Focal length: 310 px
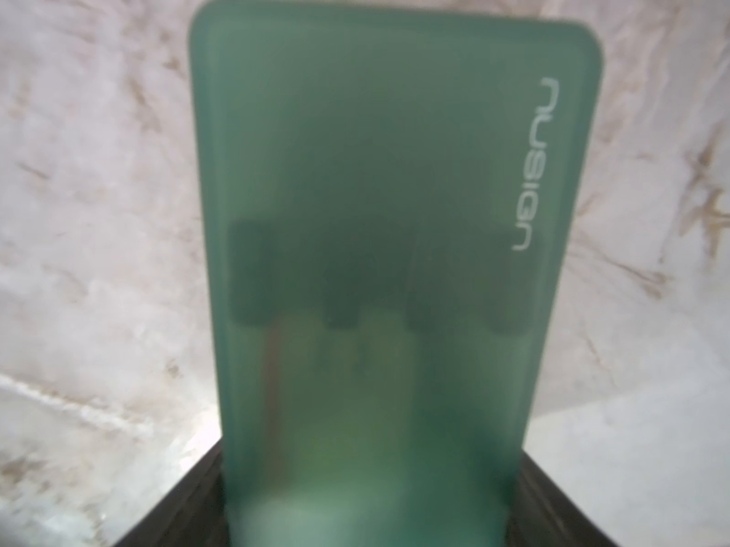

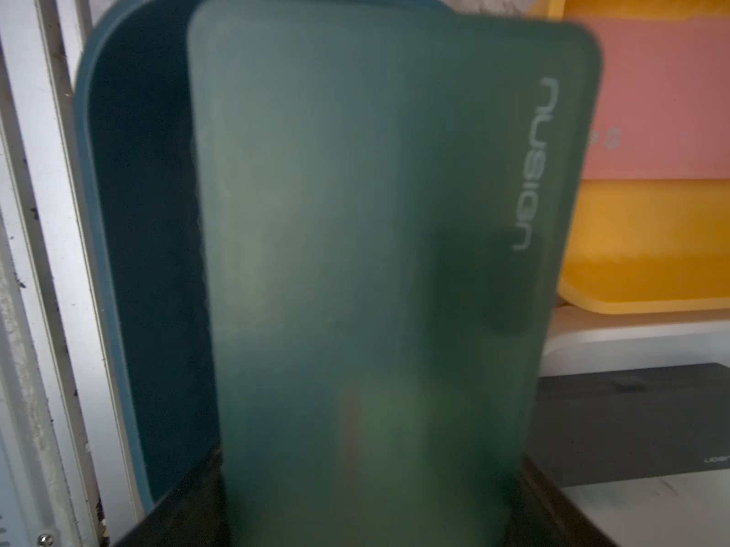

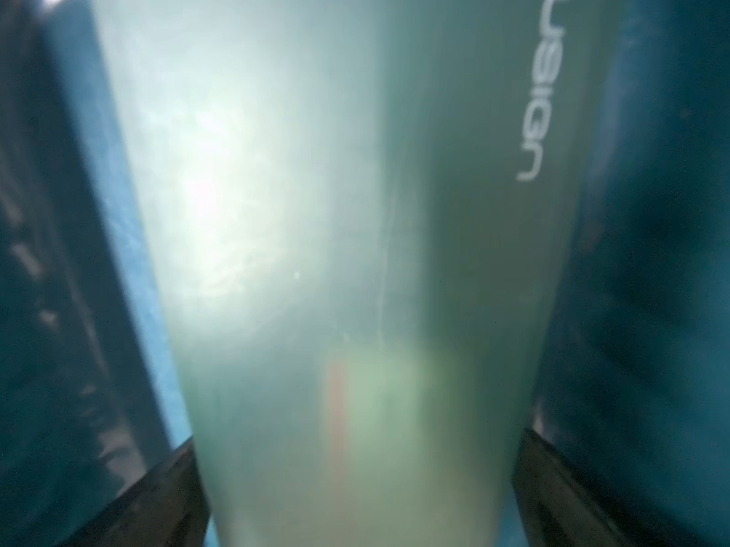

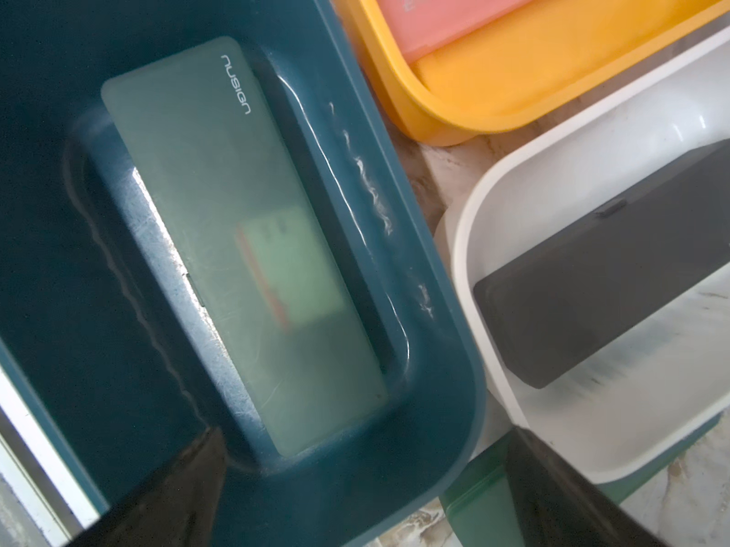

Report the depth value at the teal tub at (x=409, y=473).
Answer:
6.1 inches.
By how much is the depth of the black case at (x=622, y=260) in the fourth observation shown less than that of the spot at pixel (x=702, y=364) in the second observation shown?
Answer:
1.7 inches.
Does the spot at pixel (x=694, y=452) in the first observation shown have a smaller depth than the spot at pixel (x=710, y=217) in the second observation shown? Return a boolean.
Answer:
True
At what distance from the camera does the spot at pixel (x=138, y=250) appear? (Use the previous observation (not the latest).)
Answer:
3.1 inches.
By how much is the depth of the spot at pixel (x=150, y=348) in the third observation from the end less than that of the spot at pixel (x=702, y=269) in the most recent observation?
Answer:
2.1 inches.
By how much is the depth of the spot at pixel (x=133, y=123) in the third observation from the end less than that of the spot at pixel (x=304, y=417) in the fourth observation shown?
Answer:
1.5 inches.
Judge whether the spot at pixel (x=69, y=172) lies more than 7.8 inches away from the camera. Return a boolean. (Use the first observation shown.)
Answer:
False
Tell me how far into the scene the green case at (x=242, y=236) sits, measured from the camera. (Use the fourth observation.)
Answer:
6.2 inches.
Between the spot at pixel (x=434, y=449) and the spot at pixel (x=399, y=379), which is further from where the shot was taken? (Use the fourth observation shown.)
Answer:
The spot at pixel (x=399, y=379).
